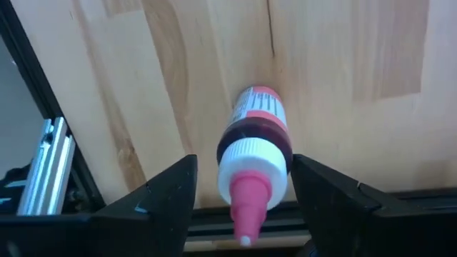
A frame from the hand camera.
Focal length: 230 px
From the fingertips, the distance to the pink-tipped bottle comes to 1 inch.
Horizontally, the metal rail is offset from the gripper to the left.
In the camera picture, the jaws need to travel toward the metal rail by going down.
